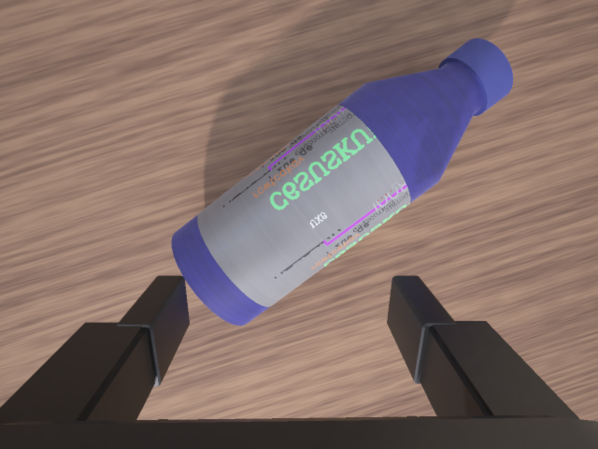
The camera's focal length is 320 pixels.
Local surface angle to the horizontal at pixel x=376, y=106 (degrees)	45
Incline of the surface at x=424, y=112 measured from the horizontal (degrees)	30
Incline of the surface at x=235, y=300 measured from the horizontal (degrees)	16
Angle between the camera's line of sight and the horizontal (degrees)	74
